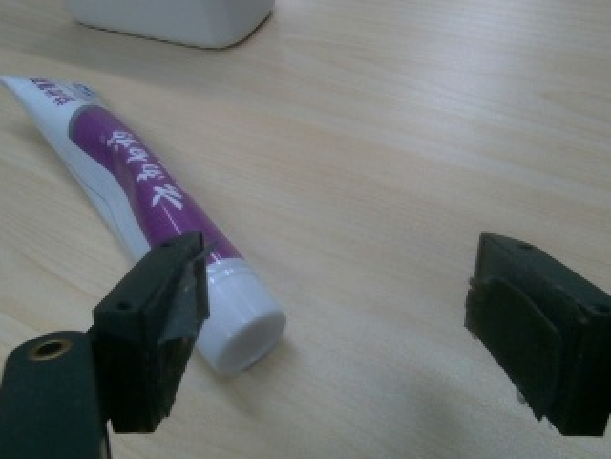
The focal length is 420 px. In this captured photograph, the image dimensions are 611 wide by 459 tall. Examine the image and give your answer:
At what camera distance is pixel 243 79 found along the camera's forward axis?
0.764ft

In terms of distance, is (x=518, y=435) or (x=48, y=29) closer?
(x=518, y=435)

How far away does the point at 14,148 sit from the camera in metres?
0.214

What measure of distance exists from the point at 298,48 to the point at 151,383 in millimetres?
224

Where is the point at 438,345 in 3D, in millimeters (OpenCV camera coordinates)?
(44, 38, 137)

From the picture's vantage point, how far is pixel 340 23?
258mm

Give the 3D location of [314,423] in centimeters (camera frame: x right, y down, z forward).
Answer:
(0.3, 5.9, 12.6)

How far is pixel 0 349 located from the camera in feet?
0.485

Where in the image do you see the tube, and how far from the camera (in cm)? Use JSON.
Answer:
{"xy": [146, 201], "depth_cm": 14.0}

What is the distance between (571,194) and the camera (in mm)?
169

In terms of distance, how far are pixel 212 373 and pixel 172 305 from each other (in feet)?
0.238

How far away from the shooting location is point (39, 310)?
15.6cm

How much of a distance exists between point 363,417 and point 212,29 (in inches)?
8.66

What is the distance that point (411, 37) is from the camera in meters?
0.243

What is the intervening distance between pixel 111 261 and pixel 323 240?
0.282ft

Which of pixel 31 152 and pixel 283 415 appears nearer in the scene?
pixel 283 415

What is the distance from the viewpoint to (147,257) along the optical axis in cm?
8.1

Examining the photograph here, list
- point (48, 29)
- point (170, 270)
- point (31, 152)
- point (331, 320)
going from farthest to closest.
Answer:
1. point (48, 29)
2. point (31, 152)
3. point (331, 320)
4. point (170, 270)
